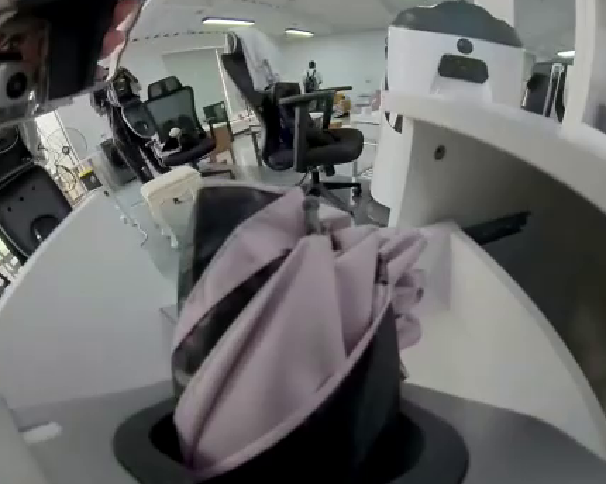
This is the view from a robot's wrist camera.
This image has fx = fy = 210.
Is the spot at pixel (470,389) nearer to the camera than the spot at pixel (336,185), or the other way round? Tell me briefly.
the spot at pixel (470,389)
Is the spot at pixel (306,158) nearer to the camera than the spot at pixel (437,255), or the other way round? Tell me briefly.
the spot at pixel (437,255)
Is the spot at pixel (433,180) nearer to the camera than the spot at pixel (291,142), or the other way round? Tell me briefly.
the spot at pixel (433,180)
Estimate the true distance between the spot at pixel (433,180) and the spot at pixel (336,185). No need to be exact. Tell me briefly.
Roughly 144 centimeters.
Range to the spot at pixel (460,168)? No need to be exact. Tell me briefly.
18 centimeters, roughly.
